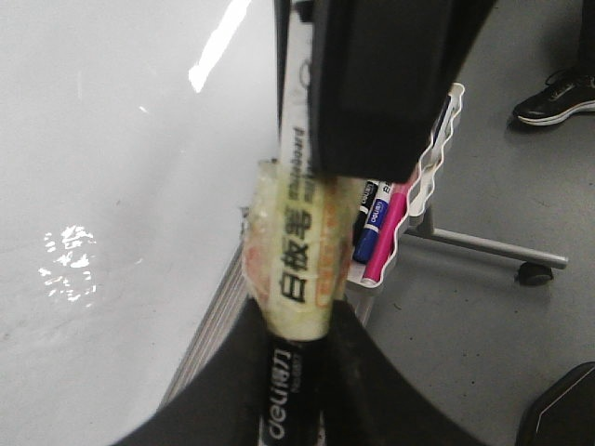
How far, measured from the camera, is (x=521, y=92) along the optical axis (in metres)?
1.259

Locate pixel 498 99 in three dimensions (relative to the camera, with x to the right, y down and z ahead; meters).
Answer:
(0.549, -0.286, 1.264)

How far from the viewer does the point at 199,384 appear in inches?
2.99

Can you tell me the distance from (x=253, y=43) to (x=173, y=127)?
8.0cm

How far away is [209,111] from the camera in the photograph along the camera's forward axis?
264 millimetres

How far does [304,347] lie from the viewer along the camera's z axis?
98 millimetres

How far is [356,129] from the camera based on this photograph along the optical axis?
0.091m

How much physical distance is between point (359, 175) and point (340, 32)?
0.028 m

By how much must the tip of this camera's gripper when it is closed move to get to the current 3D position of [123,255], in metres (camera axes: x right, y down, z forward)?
(-0.086, -0.008, 0.110)

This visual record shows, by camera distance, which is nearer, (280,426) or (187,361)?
(280,426)

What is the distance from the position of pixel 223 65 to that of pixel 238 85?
1.4 centimetres

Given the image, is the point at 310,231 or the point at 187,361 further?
the point at 187,361

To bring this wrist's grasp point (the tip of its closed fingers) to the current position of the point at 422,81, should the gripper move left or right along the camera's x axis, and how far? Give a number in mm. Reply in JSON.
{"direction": "right", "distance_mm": 25}

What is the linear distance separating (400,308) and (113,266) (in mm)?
898

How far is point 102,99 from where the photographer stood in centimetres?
23.3

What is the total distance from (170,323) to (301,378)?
15.2 cm

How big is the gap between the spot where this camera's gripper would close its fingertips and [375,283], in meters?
0.298

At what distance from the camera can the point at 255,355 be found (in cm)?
8.6

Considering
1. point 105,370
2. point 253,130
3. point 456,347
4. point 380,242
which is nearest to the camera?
point 105,370

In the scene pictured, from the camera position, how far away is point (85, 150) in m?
0.225

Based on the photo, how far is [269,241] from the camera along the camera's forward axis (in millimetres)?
100

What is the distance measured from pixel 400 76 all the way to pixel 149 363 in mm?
194

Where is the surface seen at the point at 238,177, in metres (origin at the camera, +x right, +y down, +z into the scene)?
(-0.035, -0.016, 0.268)

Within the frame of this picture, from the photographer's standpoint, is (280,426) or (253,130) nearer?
(280,426)

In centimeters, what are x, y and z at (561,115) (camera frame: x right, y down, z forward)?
(66.2, -22.4, 116.5)

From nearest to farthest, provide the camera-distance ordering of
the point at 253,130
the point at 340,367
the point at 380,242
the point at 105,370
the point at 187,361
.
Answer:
1. the point at 340,367
2. the point at 105,370
3. the point at 187,361
4. the point at 253,130
5. the point at 380,242

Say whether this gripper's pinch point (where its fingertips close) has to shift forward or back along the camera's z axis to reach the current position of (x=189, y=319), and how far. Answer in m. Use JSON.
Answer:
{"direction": "forward", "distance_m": 0.123}
